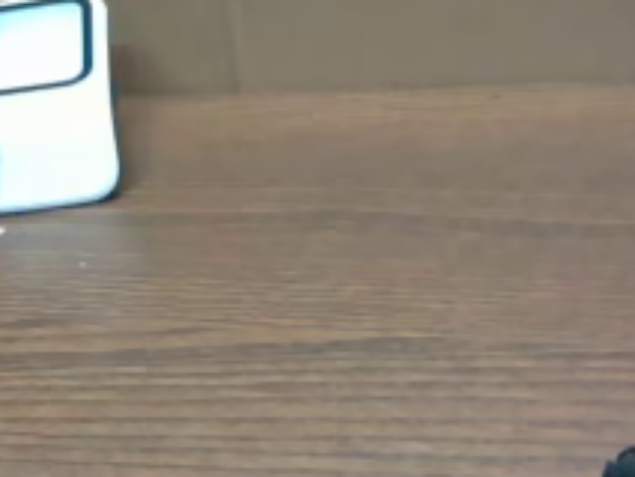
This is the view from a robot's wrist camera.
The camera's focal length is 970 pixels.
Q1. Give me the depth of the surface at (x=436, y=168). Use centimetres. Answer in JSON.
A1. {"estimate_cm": 53.8}

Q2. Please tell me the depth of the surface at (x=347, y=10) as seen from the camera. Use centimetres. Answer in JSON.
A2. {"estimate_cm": 60.8}

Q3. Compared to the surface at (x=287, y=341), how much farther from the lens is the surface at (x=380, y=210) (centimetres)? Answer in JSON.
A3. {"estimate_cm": 8.6}

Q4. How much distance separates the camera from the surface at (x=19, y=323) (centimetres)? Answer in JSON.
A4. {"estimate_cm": 43.7}

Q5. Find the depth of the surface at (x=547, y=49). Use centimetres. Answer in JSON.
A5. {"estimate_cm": 60.5}

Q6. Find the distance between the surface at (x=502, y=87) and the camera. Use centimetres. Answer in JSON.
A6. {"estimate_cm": 61.9}

